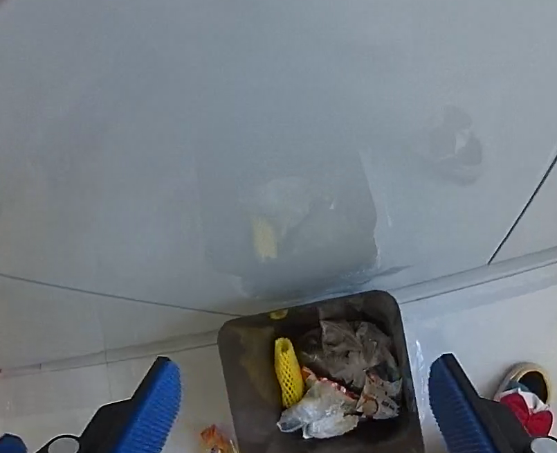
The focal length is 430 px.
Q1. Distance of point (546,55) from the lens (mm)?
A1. 126 mm.

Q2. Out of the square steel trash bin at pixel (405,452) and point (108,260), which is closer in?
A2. Point (108,260).

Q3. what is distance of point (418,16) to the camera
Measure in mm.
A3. 106 mm.

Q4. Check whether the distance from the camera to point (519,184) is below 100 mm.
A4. No.

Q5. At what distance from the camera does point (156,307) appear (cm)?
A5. 44.5 cm.

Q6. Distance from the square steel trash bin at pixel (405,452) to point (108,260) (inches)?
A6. 14.3 in.

